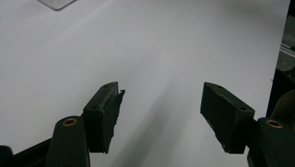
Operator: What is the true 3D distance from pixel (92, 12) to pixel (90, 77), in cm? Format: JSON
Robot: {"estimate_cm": 11.6}
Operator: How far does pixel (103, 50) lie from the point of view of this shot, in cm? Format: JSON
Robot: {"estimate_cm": 20.0}
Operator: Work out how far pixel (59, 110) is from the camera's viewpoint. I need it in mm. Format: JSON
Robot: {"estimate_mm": 158}
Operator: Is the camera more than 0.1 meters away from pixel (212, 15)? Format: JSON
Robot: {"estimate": true}
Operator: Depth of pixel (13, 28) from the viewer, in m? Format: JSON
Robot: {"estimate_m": 0.205}
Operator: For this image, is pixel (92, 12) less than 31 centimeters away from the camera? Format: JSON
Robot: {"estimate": true}
